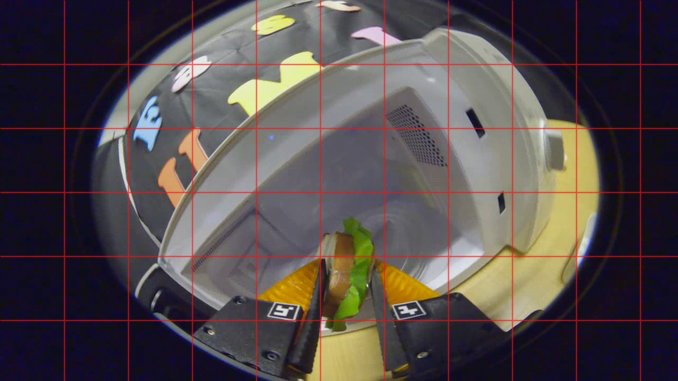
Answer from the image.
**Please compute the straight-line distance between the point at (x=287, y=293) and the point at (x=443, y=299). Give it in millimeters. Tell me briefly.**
Somewhere around 78mm.

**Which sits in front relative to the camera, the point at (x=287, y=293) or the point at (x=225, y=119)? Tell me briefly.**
The point at (x=287, y=293), it seems.

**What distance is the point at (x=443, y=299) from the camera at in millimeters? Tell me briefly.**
Estimated at 50mm.

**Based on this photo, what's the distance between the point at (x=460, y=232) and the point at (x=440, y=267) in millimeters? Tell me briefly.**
Roughly 51mm.

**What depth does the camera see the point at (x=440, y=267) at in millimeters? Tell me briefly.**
Close to 145mm.

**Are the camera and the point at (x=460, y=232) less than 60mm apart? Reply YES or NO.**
NO

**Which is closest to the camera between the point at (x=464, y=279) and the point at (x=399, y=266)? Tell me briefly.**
Going with the point at (x=464, y=279).

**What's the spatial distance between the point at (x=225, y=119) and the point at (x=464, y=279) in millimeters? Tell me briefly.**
Just about 714mm.

